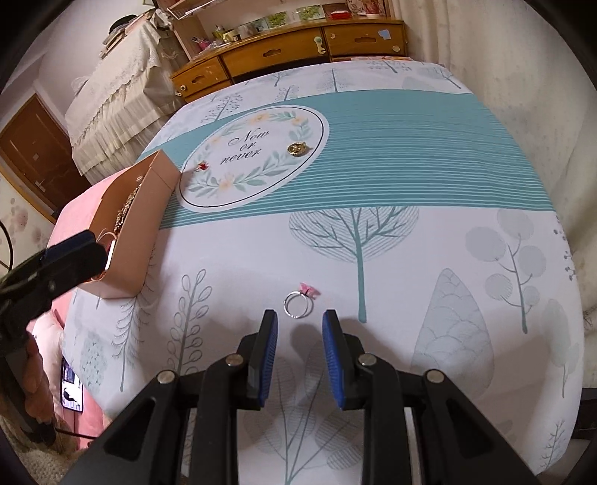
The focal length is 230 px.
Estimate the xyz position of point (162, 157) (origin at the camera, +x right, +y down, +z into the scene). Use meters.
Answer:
(-0.172, -0.125, 0.229)

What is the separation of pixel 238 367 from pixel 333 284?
0.283ft

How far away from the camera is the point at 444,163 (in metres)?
0.166

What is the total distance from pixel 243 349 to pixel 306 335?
55mm

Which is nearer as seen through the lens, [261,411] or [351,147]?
[261,411]

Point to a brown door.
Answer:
[34, 150]

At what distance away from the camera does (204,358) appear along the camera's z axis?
0.143m

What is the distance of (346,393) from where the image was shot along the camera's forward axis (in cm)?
6.7

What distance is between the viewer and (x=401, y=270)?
13.7 cm

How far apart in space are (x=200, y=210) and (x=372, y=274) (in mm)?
176

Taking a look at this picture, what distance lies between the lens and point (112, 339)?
0.175 meters

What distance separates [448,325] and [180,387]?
142 millimetres

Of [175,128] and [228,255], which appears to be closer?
[228,255]

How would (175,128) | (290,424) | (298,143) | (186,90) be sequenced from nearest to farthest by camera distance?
(290,424)
(298,143)
(175,128)
(186,90)

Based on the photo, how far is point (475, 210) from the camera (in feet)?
0.453

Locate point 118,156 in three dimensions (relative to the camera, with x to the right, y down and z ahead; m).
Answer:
(-1.358, -0.759, 1.183)

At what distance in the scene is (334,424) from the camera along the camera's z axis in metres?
0.105

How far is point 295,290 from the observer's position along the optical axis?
0.150 m
